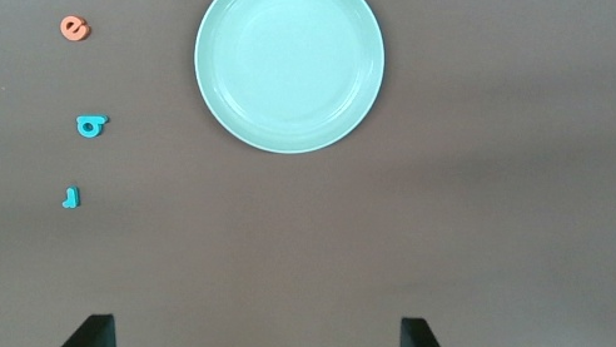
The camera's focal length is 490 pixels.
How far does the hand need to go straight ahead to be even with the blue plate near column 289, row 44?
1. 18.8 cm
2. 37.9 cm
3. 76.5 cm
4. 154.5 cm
2
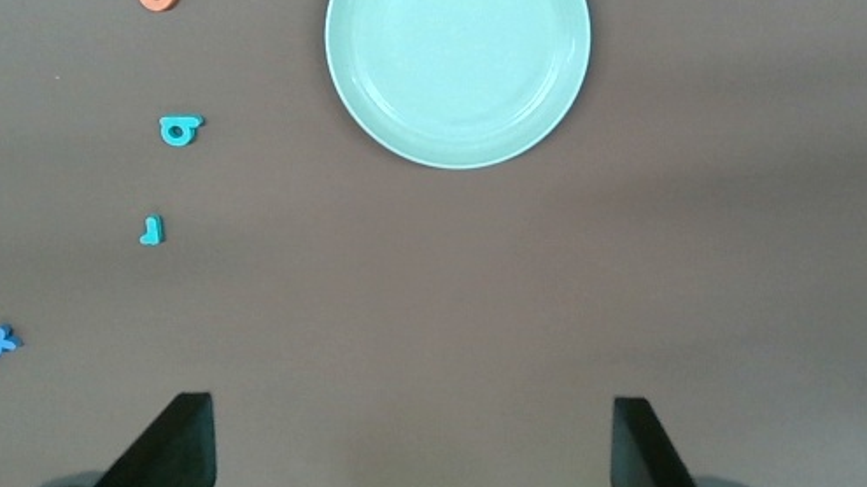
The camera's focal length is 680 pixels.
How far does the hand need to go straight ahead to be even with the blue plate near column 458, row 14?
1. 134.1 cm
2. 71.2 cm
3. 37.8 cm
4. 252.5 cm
3
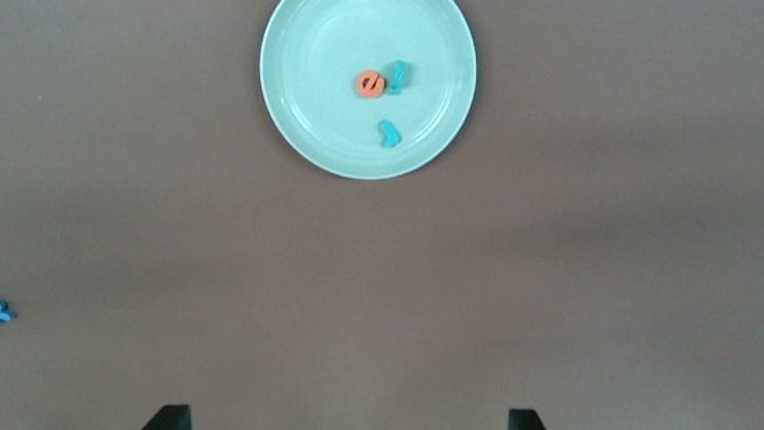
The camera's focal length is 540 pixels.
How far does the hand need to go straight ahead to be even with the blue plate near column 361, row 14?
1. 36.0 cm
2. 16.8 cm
1
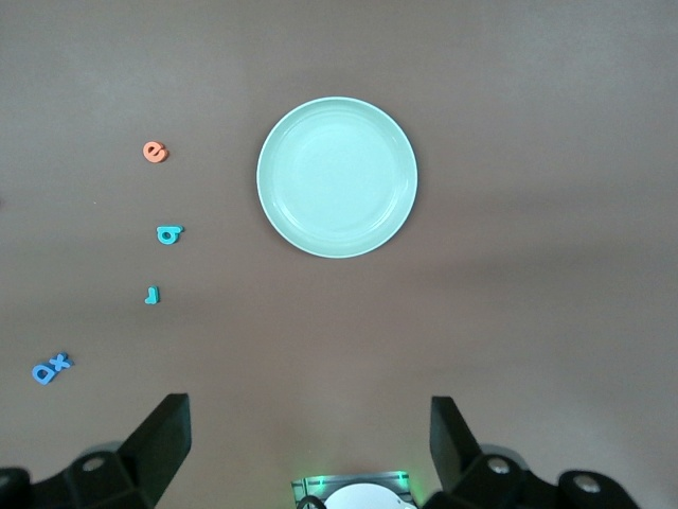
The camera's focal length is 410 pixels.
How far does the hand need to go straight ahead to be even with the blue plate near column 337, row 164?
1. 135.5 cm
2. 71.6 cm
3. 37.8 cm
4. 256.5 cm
3
